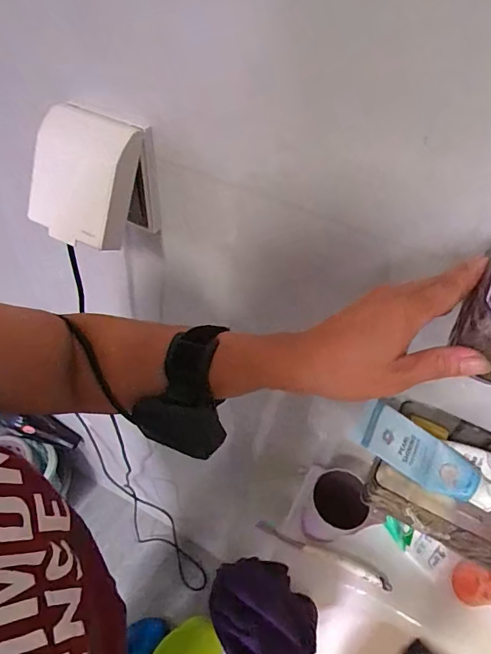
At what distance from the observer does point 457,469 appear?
44.5cm

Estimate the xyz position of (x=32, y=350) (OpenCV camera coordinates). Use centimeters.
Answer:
(-16.3, 1.8, 34.2)

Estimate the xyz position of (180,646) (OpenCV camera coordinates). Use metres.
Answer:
(-0.149, 0.731, 0.988)

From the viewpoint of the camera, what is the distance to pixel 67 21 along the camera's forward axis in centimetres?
38.3

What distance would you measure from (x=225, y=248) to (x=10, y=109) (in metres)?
0.306

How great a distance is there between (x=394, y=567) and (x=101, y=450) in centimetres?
82.9

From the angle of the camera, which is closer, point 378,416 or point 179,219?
point 378,416

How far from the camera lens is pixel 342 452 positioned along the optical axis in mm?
619

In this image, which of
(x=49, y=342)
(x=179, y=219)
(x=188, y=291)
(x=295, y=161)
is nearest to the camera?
(x=49, y=342)

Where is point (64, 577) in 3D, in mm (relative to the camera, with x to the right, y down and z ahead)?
(-122, 169, 293)

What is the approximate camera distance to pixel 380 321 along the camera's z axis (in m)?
0.277

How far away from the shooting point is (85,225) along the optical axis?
1.434 ft

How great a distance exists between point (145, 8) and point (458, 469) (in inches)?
19.08

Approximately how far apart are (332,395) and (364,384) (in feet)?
0.074

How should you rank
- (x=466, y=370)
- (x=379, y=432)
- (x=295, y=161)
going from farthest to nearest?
(x=379, y=432) > (x=295, y=161) > (x=466, y=370)

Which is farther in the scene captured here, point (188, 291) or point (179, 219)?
point (188, 291)

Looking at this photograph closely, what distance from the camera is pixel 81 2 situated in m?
0.348

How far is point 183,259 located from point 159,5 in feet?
0.877

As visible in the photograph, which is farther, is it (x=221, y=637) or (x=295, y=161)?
(x=221, y=637)

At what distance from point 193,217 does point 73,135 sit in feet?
0.456

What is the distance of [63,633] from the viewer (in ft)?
0.876

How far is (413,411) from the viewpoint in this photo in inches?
19.01

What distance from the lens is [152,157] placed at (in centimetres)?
44.7
